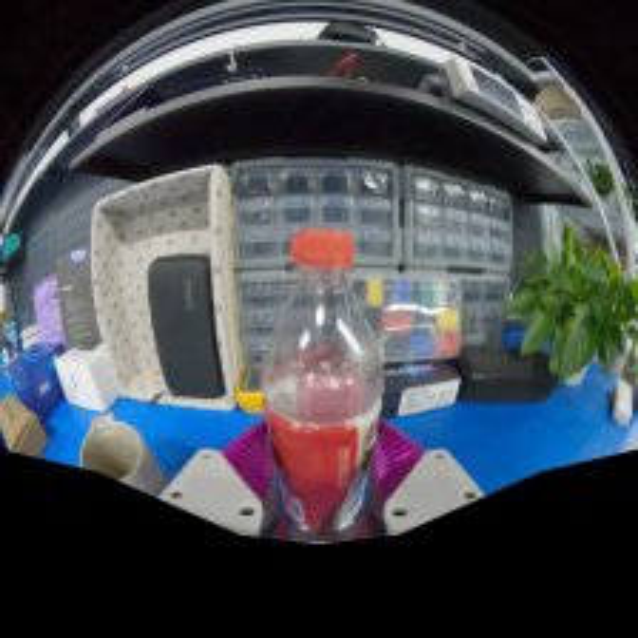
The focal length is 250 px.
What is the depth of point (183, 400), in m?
0.34
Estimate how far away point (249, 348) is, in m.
0.41
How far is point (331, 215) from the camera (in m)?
0.37
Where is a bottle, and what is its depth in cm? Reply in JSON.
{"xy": [323, 383], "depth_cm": 8.9}
